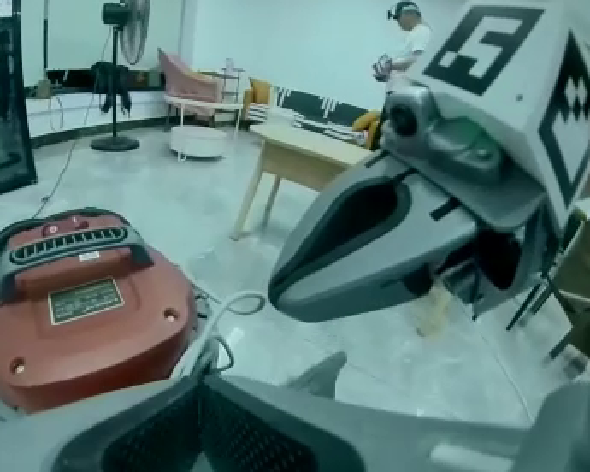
1. How far is the red vacuum cleaner at pixel (79, 315) from where the picture was taken (metres)?
Around 0.14 metres.
2. Is the spot at (252, 65) further away from the camera than the spot at (238, 180)? (yes/no)
Yes.
3. The spot at (154, 24) — depth (metres)?
Around 2.24 metres.
